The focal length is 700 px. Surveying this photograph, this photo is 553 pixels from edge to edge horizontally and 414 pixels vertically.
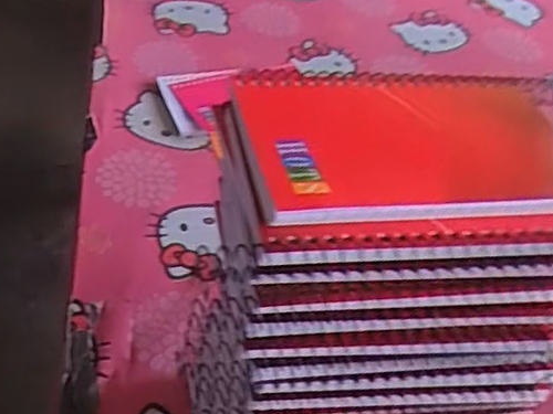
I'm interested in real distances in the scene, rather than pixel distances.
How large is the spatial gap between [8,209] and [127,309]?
1.272m

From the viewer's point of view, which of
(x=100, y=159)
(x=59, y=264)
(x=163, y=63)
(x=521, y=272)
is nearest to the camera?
(x=521, y=272)

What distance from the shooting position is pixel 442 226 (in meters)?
0.256

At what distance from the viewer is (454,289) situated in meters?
0.265

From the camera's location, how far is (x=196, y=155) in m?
0.564

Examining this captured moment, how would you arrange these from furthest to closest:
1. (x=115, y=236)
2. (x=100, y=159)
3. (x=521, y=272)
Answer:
(x=100, y=159)
(x=115, y=236)
(x=521, y=272)

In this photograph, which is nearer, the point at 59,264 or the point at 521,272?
the point at 521,272

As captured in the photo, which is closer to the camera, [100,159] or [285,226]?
[285,226]

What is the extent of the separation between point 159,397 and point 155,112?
0.286 meters

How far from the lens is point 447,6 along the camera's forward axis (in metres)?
0.830

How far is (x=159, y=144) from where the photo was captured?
57.2cm

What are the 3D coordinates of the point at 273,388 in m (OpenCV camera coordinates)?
(-0.001, 0.072, 0.279)

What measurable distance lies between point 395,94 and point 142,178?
279mm

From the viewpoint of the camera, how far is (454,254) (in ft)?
0.828

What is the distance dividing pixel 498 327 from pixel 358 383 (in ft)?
0.190

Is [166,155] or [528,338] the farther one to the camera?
[166,155]

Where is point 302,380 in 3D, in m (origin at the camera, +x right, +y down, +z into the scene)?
(0.010, 0.069, 0.278)

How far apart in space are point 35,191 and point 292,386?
1.435m

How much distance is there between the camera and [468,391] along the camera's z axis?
0.304m

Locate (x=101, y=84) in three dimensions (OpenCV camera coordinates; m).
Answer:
(-0.156, -0.109, 0.614)

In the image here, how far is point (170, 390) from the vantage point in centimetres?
40.2

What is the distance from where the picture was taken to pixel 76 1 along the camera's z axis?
1514 millimetres

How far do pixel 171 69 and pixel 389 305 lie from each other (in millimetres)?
443
